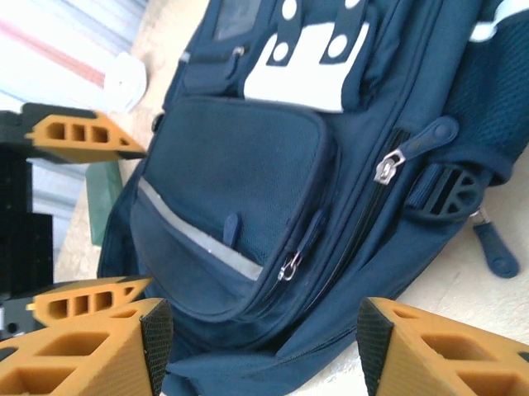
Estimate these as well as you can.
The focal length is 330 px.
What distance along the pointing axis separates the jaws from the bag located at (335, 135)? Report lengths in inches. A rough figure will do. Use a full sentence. To be level with the bag located at (335, 135), the gripper must still advance 5 in.
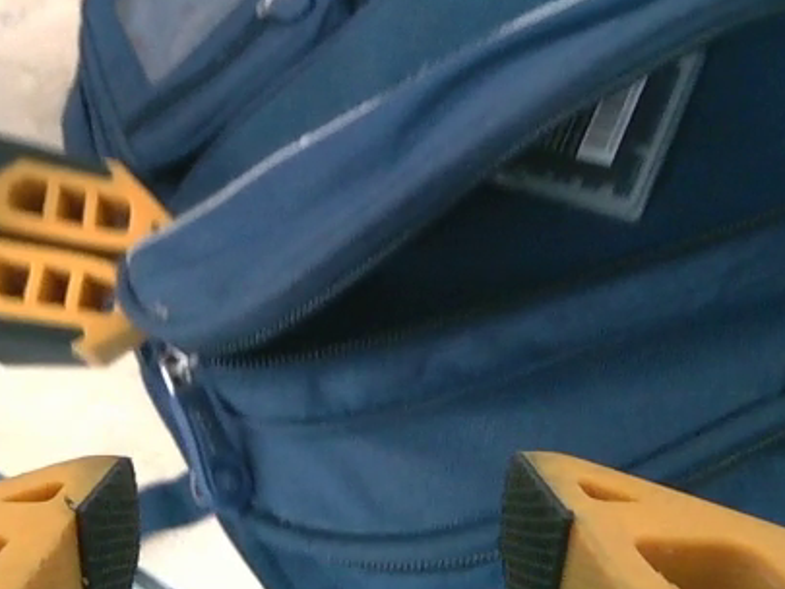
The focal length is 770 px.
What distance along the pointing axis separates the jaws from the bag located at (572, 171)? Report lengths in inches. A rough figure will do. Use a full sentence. To be level with the bag located at (572, 171), the gripper must still advance 5 in.
